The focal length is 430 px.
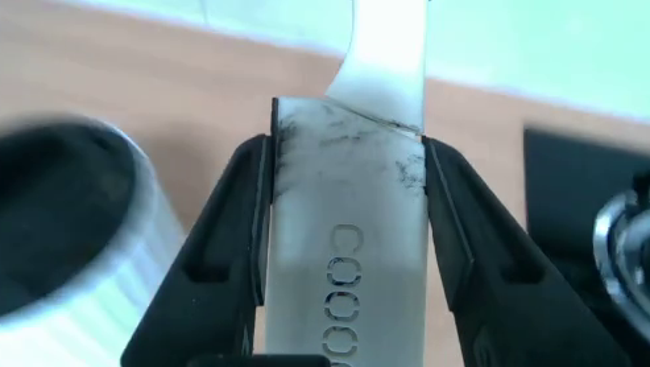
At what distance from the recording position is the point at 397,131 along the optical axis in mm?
129

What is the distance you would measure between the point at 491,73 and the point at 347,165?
533 millimetres

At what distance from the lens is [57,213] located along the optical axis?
269mm

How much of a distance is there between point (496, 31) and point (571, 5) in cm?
8.5

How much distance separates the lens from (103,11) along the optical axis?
69.8 cm

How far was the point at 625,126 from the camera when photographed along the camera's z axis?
59.8cm

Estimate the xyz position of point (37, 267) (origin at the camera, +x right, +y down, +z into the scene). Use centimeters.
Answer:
(-17.0, 4.9, 25.0)

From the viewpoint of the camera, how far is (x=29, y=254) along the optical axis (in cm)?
25.5

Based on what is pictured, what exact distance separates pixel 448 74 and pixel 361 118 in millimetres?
521

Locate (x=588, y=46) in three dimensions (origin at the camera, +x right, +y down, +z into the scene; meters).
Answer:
(0.326, -0.169, 0.527)

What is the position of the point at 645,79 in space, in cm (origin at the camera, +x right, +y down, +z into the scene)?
(40.6, -13.2, 54.2)

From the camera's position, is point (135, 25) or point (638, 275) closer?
point (638, 275)

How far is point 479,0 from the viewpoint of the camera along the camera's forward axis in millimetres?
515

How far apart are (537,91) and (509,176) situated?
0.419 feet

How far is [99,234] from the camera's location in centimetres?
25.8

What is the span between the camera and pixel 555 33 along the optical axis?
1.719 feet

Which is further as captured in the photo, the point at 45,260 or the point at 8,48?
the point at 8,48

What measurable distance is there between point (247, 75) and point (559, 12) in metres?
0.435

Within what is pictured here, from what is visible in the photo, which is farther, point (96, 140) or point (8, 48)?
point (8, 48)

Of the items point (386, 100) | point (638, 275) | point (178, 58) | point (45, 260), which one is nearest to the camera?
point (386, 100)

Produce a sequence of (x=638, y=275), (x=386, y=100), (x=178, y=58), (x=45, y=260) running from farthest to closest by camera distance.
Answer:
(x=178, y=58) > (x=638, y=275) > (x=45, y=260) > (x=386, y=100)

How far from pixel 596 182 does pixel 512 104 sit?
15.0cm

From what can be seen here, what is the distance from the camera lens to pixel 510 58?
1.851ft
